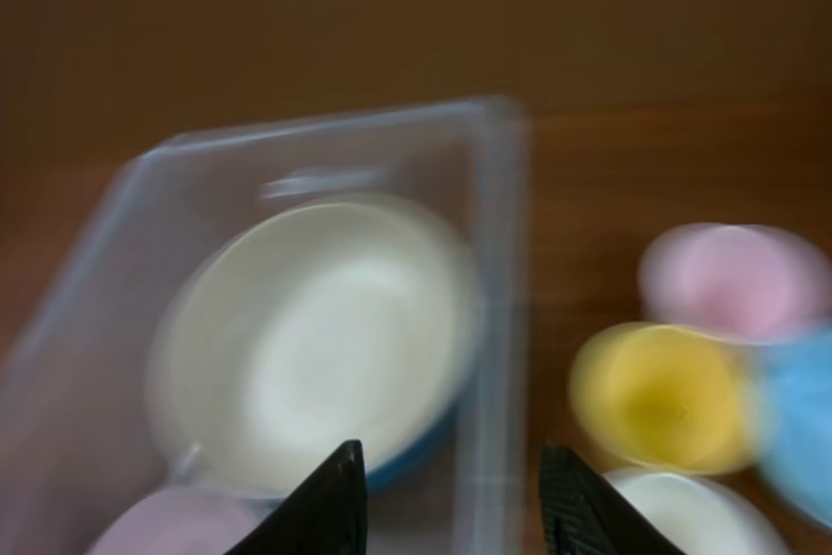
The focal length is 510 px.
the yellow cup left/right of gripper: right
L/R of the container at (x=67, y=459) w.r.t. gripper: left
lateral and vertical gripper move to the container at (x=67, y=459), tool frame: 313 millimeters left, then 220 millimeters down
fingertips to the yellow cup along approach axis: 177 millimeters
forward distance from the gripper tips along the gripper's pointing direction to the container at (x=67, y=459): 224 millimeters
